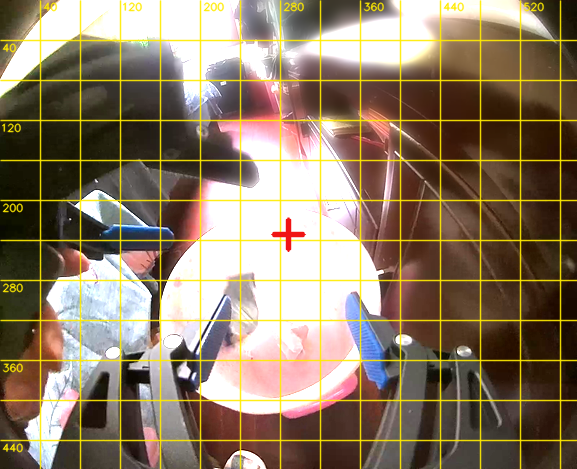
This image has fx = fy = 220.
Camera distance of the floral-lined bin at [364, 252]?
20.3 cm
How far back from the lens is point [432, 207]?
14.8 cm
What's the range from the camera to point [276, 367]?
33.6 cm
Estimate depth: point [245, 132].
177.0 cm
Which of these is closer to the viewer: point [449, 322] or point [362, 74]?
point [449, 322]
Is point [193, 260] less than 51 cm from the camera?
yes
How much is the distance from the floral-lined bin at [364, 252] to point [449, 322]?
10.6 cm
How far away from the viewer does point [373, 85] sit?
17.6 cm
